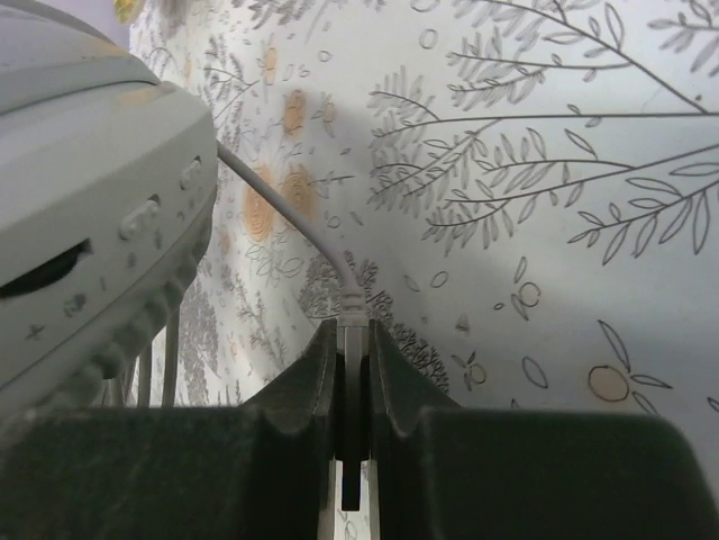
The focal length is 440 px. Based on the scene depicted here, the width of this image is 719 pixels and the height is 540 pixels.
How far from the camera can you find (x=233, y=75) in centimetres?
25.4

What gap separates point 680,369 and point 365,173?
11.1cm

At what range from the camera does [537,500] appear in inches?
1.16

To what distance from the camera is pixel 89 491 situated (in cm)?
3.0

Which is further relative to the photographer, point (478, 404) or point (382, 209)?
point (382, 209)

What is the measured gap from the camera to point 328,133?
7.03 inches

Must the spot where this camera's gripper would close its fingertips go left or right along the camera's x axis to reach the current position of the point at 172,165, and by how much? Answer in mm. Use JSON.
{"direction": "left", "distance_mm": 35}

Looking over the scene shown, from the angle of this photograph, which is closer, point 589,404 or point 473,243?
point 589,404

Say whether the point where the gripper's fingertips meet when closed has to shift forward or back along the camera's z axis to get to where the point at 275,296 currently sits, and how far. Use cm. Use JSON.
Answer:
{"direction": "forward", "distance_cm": 7.3}

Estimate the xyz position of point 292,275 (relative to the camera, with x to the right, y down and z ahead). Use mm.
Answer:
(-32, 0, 208)

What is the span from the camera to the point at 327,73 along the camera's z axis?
17.7 cm

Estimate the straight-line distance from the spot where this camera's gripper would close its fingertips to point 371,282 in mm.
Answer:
21

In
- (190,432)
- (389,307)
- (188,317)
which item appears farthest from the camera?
(188,317)

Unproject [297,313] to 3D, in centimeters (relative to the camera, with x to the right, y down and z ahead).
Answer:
(-2.9, 1.8, 20.6)

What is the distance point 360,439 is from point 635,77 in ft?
0.325

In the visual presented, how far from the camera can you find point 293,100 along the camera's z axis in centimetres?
20.0

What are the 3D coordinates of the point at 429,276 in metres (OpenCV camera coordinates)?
(0.022, 0.000, 0.138)

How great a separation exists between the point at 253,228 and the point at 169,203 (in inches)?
6.17

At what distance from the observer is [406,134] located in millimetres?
143

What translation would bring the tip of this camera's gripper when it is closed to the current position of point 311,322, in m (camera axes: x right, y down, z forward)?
(-0.020, 0.002, 0.047)

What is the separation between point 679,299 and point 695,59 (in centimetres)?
4.5

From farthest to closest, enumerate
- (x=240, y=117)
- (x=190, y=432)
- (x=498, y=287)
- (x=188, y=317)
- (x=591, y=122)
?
(x=188, y=317), (x=240, y=117), (x=498, y=287), (x=591, y=122), (x=190, y=432)

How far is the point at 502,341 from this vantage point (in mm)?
118

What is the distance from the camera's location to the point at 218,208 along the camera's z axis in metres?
0.282

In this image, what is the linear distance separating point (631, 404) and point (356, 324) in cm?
6.9

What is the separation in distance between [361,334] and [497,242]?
44 millimetres

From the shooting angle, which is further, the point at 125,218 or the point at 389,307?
the point at 389,307
